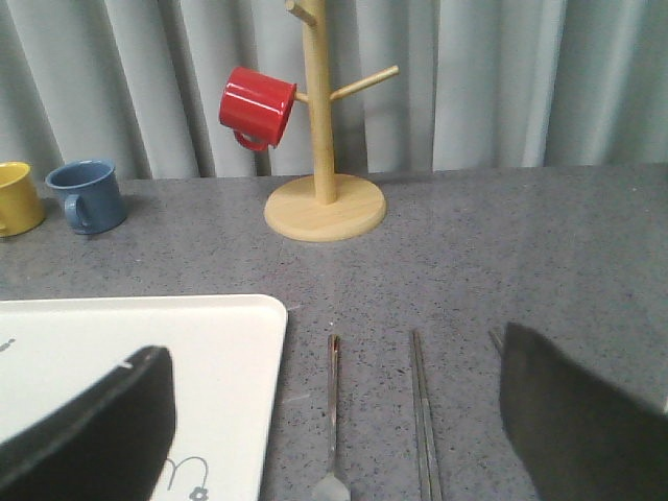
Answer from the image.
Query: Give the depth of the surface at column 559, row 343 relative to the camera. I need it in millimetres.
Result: About 426mm
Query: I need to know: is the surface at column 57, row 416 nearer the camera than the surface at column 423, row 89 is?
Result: Yes
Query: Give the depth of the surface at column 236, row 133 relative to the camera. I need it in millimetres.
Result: About 596mm
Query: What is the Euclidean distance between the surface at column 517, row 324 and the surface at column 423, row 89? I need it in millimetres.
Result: About 345mm
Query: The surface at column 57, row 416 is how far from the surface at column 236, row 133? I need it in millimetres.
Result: About 538mm
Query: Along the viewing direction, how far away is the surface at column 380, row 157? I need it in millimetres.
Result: About 708mm
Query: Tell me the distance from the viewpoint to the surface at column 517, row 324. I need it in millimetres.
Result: About 448mm
